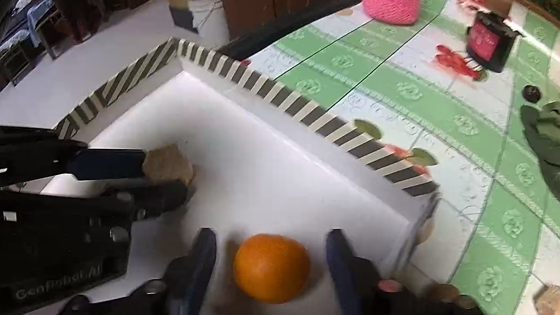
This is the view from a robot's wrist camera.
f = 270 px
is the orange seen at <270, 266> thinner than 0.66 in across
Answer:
No
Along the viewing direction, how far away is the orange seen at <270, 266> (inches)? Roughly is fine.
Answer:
Approximately 4 in
